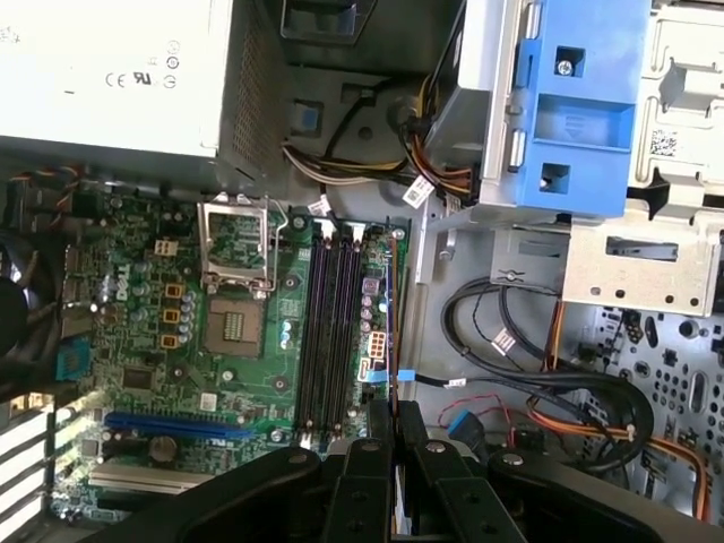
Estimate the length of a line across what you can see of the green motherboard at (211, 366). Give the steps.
Actual size: about 20.2 cm
Endpoints: (92, 356), (365, 380)
Size in the image = sqrt((365 - 92)^2 + (380 - 356)^2) = 274 px
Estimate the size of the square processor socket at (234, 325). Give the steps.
Actual size: about 4.0 cm
Endpoints: (231, 354), (237, 300)
Size in the image = sqrt((237 - 231)^2 + (354 - 300)^2) = 54 px
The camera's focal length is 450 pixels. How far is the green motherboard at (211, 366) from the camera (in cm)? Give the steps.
Distance from the camera = focal length * actual size / size in the image = 450 * 20.2 / 274 = 33.2 cm
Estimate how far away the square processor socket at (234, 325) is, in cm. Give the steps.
Distance from the camera = focal length * actual size / size in the image = 450 * 4.0 / 54 = 33.3 cm
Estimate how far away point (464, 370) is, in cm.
34.0
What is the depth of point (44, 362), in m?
0.265
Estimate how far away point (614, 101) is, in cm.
16.5
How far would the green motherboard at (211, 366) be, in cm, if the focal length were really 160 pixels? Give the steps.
Distance from the camera = focal length * actual size / size in the image = 160 * 20.2 / 274 = 11.8 cm
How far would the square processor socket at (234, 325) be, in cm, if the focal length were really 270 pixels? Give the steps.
Distance from the camera = focal length * actual size / size in the image = 270 * 4.0 / 54 = 20.0 cm
